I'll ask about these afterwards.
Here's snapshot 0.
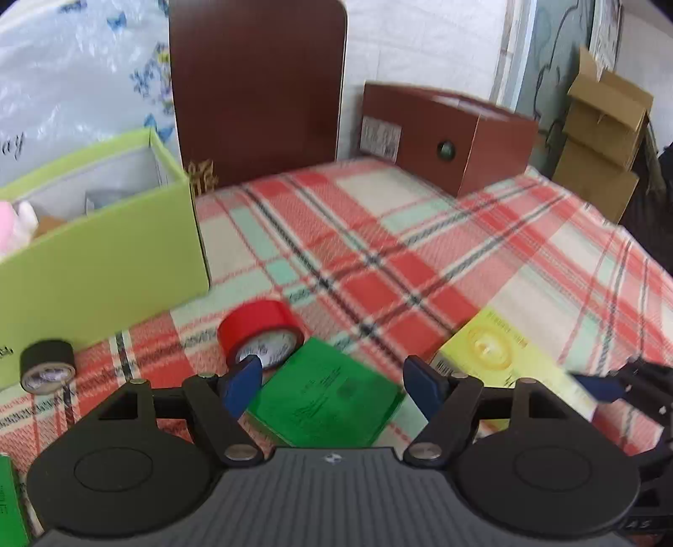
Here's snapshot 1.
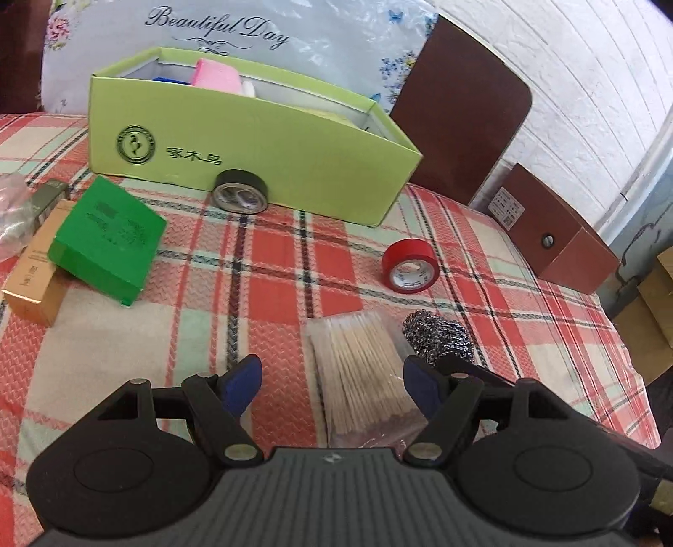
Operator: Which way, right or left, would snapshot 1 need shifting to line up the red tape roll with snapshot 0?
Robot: Left.
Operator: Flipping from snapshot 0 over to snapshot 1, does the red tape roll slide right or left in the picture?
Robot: Right.
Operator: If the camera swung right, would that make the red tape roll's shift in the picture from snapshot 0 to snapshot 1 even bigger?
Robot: No.
